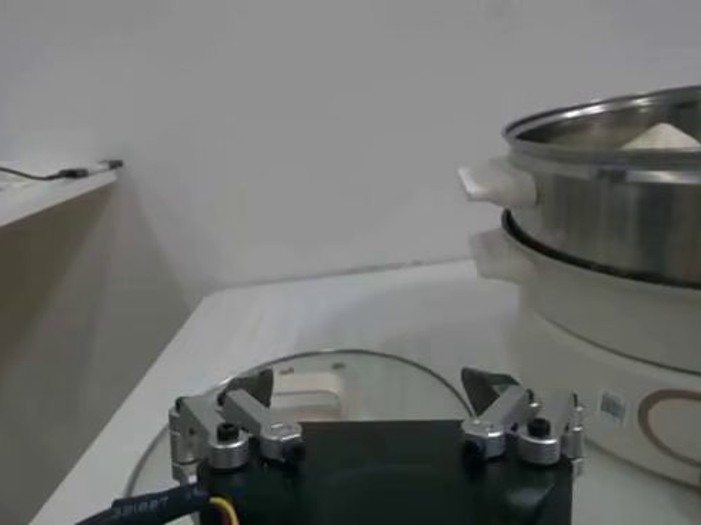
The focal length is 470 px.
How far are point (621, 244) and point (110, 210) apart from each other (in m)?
0.687

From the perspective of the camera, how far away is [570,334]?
0.330 metres

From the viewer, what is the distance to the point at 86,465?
40.7 cm

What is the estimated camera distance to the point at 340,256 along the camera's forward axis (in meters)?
0.713

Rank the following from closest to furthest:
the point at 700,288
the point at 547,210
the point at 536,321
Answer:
the point at 700,288
the point at 547,210
the point at 536,321

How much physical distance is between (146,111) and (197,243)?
0.200m

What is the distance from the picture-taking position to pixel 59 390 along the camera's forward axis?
32.99 inches

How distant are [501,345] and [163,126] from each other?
53.5 centimetres

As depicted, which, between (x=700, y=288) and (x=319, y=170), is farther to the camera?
(x=319, y=170)

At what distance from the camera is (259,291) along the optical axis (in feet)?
2.313

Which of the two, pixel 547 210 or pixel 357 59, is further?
pixel 357 59

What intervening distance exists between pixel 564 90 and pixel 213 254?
0.546 meters

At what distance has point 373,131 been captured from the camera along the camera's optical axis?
64.5cm

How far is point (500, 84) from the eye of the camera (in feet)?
2.011

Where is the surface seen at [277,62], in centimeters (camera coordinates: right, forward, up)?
(-9.7, 62.1, 26.5)

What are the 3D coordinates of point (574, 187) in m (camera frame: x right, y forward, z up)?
(0.135, 0.283, 0.045)

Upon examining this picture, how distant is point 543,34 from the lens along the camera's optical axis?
588mm

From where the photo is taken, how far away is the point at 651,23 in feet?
1.883

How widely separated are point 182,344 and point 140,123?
32.2 centimetres

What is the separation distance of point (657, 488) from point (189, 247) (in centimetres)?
63.9

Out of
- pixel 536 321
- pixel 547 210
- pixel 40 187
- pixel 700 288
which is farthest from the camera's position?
pixel 40 187

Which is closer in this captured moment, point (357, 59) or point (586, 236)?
point (586, 236)

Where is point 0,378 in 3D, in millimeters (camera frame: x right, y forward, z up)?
(-639, 837, -212)
